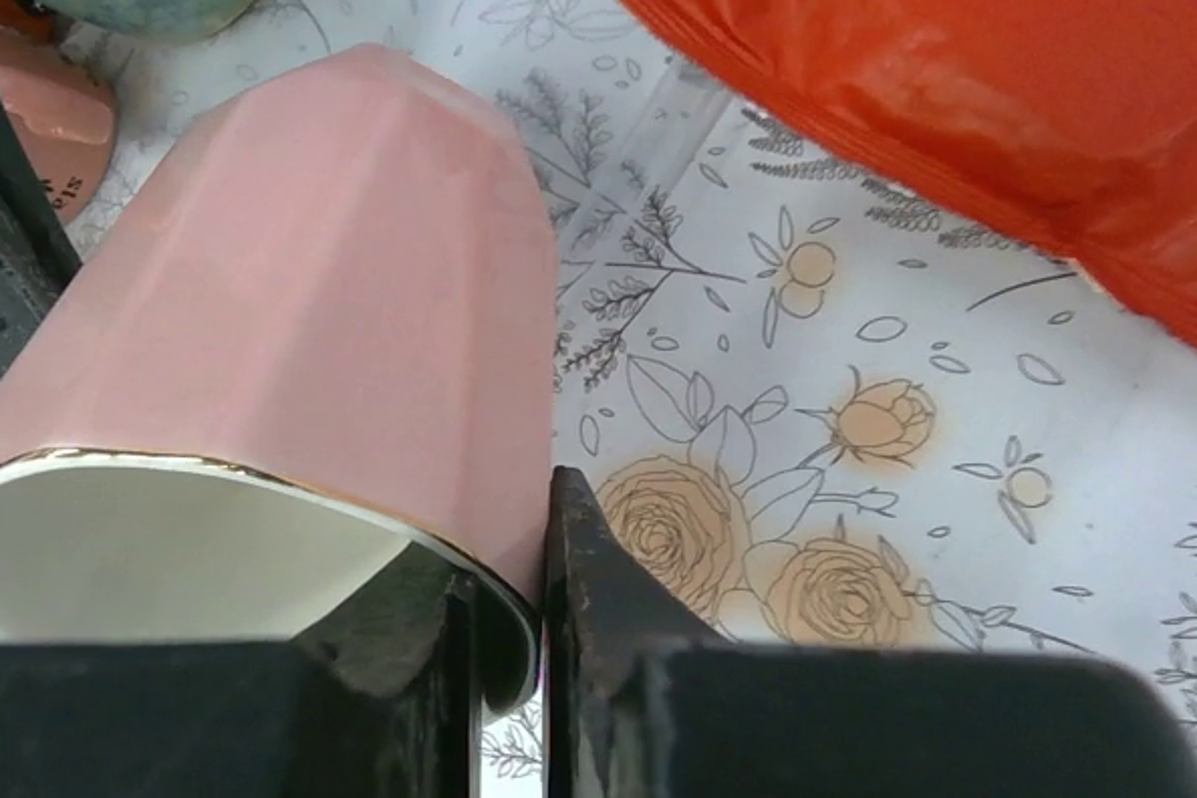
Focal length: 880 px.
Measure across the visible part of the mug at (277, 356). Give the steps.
Physical span ~ 6.9 cm
Edge pixels: (41, 325), (551, 393)
Span in the image = sqrt((551 - 41)**2 + (393 - 325)**2) = 515 px
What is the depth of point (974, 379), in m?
0.177
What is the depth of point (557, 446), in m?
0.218
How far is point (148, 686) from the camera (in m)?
0.033
